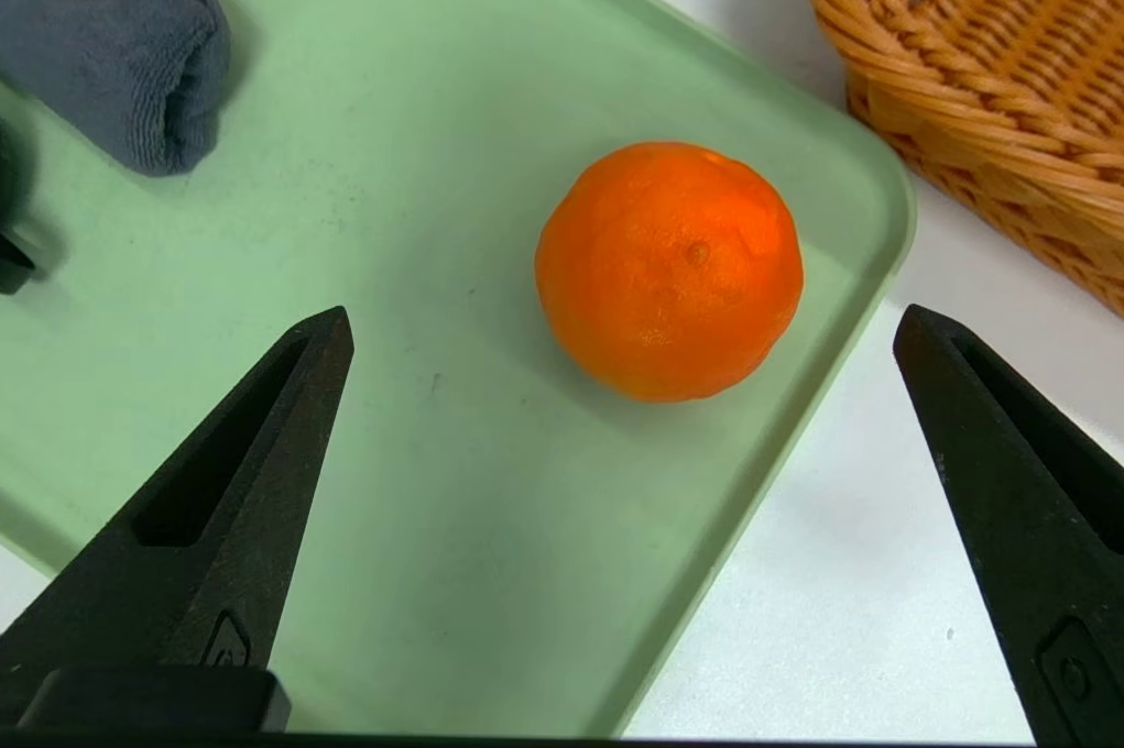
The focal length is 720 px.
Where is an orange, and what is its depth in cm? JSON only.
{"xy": [669, 272], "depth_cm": 17.1}
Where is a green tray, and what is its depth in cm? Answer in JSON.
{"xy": [423, 530], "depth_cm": 23.1}
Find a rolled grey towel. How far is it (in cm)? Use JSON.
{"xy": [79, 47], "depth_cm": 19.8}
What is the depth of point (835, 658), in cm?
23.1
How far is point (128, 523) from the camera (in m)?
0.075
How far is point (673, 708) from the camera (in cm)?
22.7
